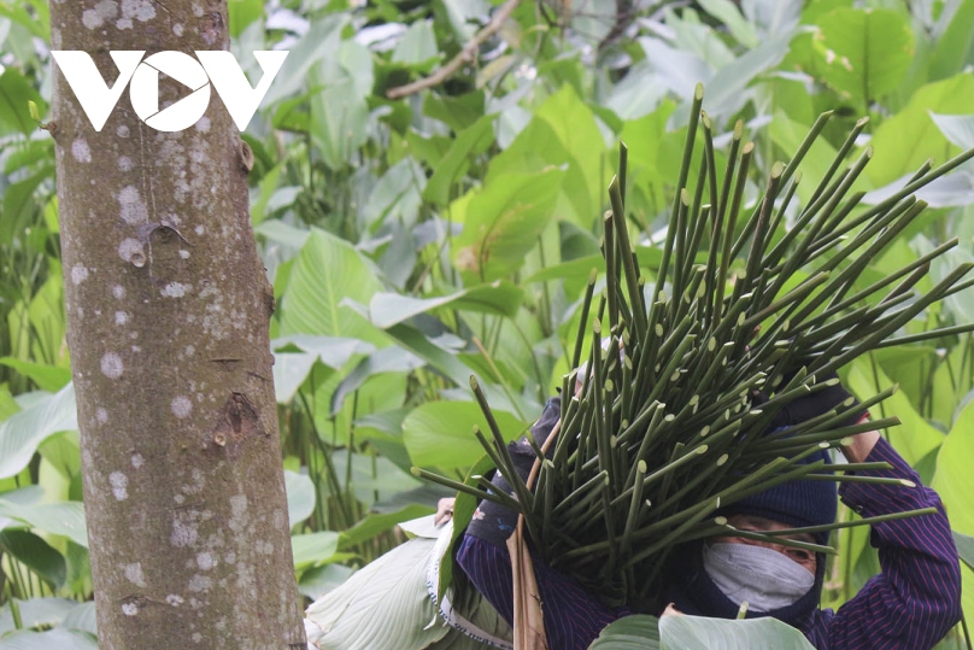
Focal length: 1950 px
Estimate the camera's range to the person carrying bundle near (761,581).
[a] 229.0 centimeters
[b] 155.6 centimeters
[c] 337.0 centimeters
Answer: a
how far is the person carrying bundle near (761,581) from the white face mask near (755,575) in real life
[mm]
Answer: 11 millimeters.
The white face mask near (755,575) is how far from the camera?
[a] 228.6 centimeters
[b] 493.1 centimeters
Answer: a
